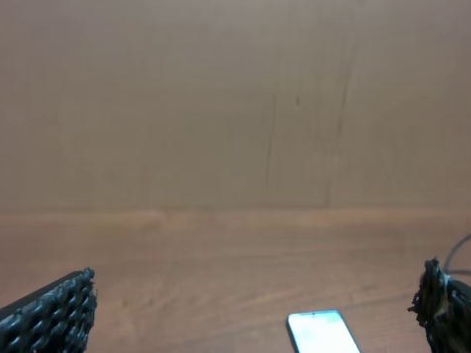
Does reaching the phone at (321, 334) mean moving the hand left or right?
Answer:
I'm going with right.
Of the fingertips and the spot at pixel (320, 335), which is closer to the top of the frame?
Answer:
The fingertips are nearer the top of the frame than the spot at pixel (320, 335).
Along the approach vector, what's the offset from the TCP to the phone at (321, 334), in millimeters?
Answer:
Estimated 200 millimeters.
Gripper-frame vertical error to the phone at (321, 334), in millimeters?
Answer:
The gripper should go 281 millimeters down.
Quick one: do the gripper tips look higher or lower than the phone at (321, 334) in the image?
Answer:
In the image, the gripper tips appear higher than the phone at (321, 334).
